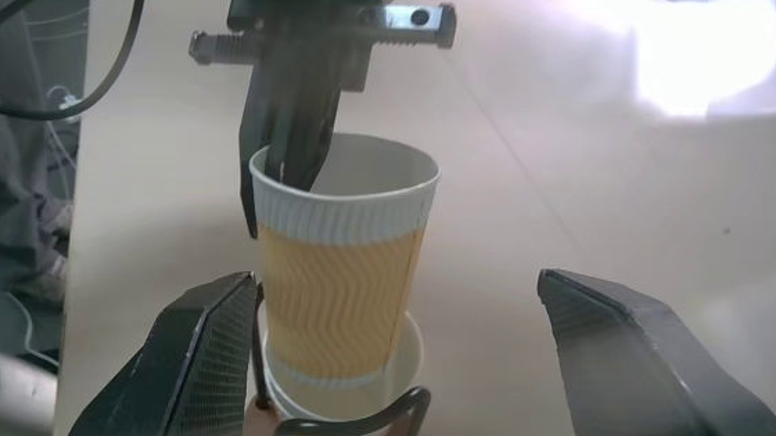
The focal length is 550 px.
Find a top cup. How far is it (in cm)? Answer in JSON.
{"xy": [340, 244], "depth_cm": 18.1}
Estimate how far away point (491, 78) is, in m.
0.597
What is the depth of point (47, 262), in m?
1.176
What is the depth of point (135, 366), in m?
0.069
